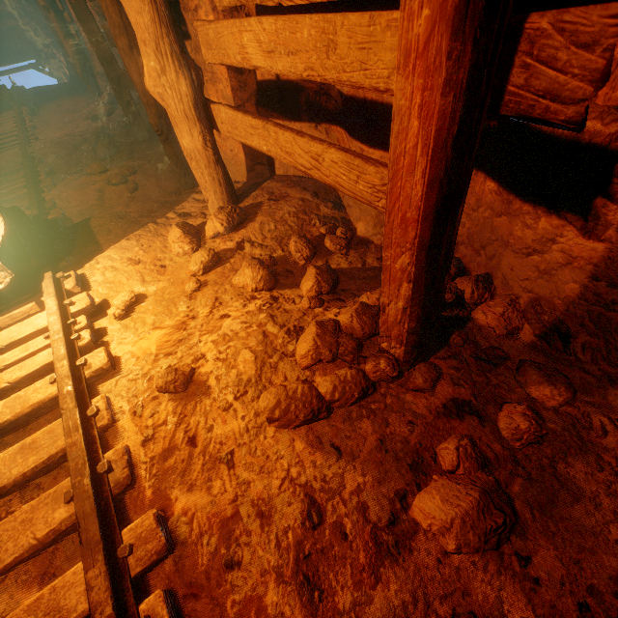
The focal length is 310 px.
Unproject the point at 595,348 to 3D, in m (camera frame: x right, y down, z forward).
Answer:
(1.42, 0.19, 1.53)

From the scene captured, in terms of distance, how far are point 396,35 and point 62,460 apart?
2.60 meters

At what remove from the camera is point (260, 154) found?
357 cm

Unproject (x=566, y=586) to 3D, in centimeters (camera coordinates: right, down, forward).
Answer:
(100, 108, 120)

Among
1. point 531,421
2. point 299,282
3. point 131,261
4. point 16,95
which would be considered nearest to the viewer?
point 531,421

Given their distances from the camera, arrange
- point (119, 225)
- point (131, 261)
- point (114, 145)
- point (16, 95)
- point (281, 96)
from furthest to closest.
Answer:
point (16, 95) > point (114, 145) > point (119, 225) > point (131, 261) > point (281, 96)

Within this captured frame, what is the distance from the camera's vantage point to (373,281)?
252cm

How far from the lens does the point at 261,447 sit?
158cm

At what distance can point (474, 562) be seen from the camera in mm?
1276

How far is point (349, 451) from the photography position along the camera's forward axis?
4.94ft

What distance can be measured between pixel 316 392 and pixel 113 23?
3930mm

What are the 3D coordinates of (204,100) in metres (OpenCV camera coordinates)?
(-0.93, -1.84, 2.73)

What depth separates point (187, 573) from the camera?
1371 mm

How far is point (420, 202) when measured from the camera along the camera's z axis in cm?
108

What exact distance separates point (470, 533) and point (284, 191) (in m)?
3.12

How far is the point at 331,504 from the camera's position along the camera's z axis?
1.41 m

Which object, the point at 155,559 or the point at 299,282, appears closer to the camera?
the point at 155,559

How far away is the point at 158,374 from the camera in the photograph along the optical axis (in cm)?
188

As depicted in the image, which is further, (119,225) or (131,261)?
(119,225)

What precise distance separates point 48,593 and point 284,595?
1003 millimetres

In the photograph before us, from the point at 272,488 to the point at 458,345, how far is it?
1.33 meters

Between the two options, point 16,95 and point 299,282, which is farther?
point 16,95

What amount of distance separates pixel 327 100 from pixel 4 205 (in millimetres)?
4506
